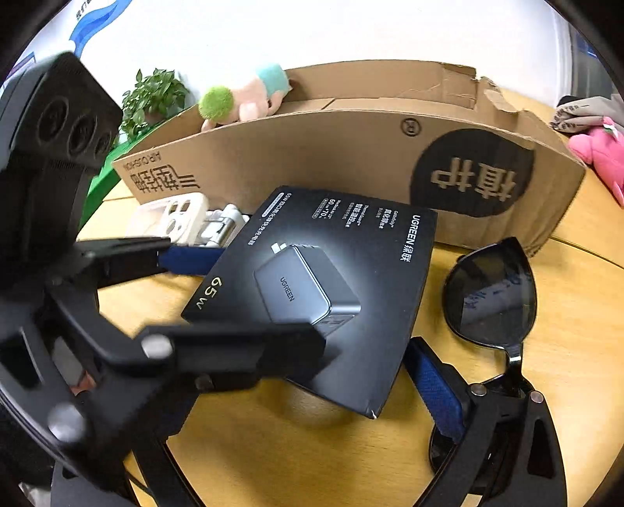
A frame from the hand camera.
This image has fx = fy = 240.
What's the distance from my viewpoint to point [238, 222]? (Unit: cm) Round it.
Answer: 18 centimeters
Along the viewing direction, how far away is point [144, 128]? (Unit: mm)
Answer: 881 millimeters
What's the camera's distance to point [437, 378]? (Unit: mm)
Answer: 70 millimeters
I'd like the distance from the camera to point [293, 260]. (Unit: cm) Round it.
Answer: 10 centimeters
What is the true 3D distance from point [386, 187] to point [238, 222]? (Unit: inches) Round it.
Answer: 4 inches
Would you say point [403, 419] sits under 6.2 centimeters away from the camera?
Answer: No
